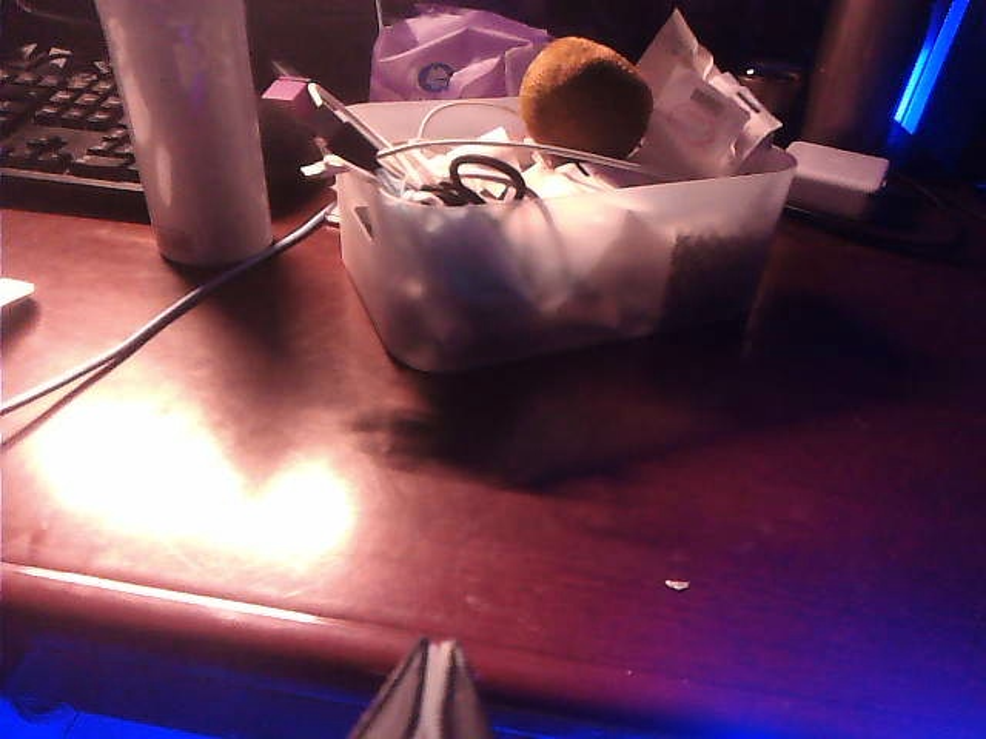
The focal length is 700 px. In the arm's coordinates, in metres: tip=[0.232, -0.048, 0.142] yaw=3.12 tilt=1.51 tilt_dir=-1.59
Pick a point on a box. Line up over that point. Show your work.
Box: pixel (470, 285)
Spot straight below the gripper: below the image
Gap right in the image ≈ -0.008 m
Gap up in the image ≈ 0.224 m
Image right, in the arm's axes = (cos(yaw), sin(yaw)) = (cos(3.12), sin(3.12)) = (-1.000, 0.022)
Image up, in the arm's axes = (-sin(yaw), cos(yaw)) = (-0.022, -1.000)
Move = gap right × image right + gap up × image up = -0.008 × (-1.000, 0.022) + 0.224 × (-0.022, -1.000) = (0.003, -0.224) m
Target = tip + move = (0.232, -0.048) + (0.003, -0.224) = (0.235, -0.272) m
Length of the move = √(0.003² + (-0.224)²) = 0.224 m
Lined up before moving (within 0.02 m)? 0.224 ≥ 0.02, so no
